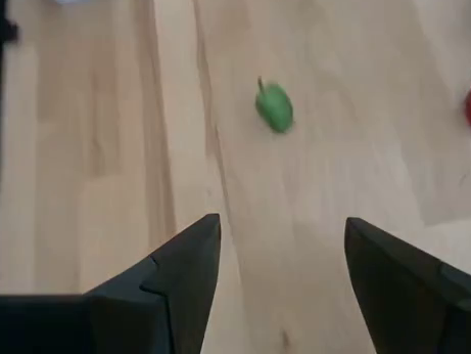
Prompt: How much jaw opening does the small green toy pepper at column 275, row 108 require, in cm? Digits only.
Response: 2.8

Prompt: Checking: how far is the small green toy pepper at column 275, row 108 from my camera right now, in cm? Digits only.
Response: 26.0

